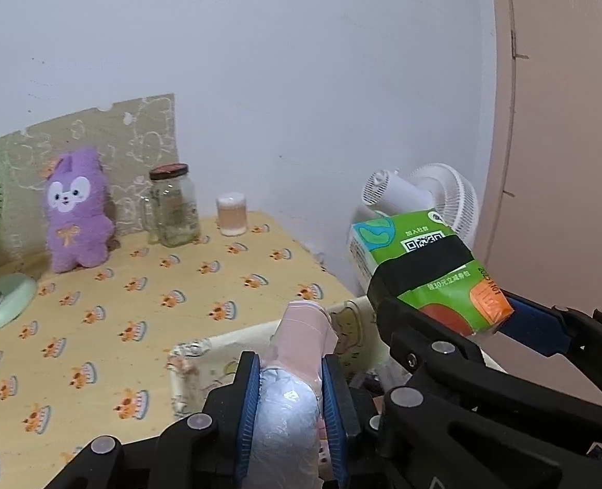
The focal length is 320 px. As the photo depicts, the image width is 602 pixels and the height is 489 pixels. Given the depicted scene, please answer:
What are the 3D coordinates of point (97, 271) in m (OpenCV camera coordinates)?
(-0.352, 0.038, 0.470)

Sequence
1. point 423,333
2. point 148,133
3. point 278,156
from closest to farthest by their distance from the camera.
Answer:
point 423,333
point 148,133
point 278,156

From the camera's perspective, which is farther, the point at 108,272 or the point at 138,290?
the point at 108,272

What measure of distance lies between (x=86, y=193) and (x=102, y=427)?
1.350 feet

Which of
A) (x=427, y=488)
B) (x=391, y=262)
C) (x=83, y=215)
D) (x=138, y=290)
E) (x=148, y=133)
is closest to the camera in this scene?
(x=427, y=488)

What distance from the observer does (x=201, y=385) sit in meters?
0.199

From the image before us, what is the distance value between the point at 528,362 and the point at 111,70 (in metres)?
1.563

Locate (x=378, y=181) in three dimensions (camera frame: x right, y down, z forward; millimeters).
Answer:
(175, -145, 702)

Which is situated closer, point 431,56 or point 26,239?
point 26,239

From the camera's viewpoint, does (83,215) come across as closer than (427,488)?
No

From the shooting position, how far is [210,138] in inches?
24.54

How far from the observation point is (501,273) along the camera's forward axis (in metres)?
1.059

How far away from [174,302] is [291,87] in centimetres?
52.4

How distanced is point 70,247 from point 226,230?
0.298 m

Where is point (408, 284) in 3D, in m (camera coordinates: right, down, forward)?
(0.045, 0.016, 0.127)

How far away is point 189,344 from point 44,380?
241 millimetres

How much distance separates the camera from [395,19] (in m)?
0.687

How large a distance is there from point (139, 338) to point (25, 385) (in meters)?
0.165

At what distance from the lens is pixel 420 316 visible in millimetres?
103

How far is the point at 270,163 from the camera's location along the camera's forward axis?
707mm

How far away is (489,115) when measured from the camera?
940mm

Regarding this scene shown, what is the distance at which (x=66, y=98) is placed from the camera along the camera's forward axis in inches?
17.43

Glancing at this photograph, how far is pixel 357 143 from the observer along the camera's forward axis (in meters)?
0.792
